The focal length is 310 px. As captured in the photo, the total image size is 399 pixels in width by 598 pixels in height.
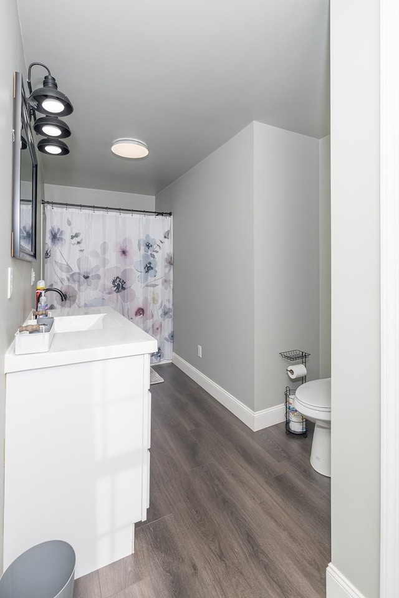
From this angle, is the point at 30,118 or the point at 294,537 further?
the point at 30,118

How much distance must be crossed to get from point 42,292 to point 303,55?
6.78ft

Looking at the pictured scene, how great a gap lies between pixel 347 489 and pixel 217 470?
1001 mm

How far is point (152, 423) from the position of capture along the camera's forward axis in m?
2.49

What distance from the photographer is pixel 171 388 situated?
3213 millimetres

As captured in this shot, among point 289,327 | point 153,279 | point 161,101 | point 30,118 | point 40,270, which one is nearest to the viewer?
point 30,118

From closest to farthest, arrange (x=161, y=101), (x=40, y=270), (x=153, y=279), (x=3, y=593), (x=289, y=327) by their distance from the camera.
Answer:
(x=3, y=593), (x=161, y=101), (x=289, y=327), (x=40, y=270), (x=153, y=279)

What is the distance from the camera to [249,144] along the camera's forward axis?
2.36 m

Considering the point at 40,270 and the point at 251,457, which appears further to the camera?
the point at 40,270

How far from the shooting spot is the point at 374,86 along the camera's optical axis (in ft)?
3.20

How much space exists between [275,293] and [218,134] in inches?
54.2

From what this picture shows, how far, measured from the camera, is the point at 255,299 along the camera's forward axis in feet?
7.75

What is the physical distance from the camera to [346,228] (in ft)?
3.59

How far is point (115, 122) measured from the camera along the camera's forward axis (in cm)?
229

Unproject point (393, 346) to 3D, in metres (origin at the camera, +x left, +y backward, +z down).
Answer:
(-0.58, -0.93, 0.14)

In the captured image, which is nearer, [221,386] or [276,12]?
[276,12]

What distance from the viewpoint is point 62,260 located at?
342 cm

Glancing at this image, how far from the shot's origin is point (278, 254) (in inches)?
97.4

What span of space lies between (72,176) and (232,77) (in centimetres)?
246

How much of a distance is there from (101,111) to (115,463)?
220 centimetres

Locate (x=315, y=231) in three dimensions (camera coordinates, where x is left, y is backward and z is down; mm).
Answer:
(-1017, -2707, -595)

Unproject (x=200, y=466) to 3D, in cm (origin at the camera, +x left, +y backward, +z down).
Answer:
(-1, -196, 106)

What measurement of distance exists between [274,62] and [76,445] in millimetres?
2092
